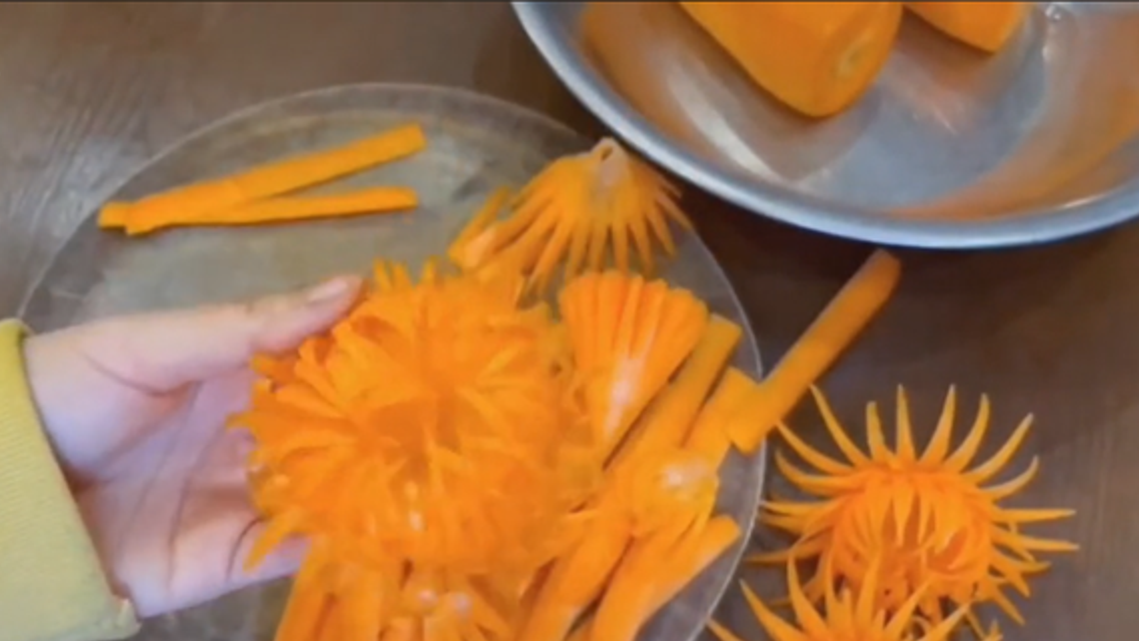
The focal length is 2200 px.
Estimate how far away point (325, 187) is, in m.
0.69
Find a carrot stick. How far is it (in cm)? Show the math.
Pixel: (263, 181)
Edge pixels: (103, 225), (423, 137)
Apparent span = √((423 - 103)² + (225 - 137)²) = 332 px
True span ≈ 10.3 cm
Distance = focal length · true span / apparent span = 2200 · 10.3 / 332 = 68.3 cm
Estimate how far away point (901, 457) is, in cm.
63.1
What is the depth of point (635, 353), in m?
0.63
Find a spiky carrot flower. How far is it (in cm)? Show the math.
Pixel: (425, 431)
Edge pixels: (257, 447), (581, 415)
Apparent span = √((581 - 257)² + (447 - 415)²) = 326 px
True span ≈ 8.5 cm
Distance = focal length · true span / apparent span = 2200 · 8.5 / 326 = 57.4 cm
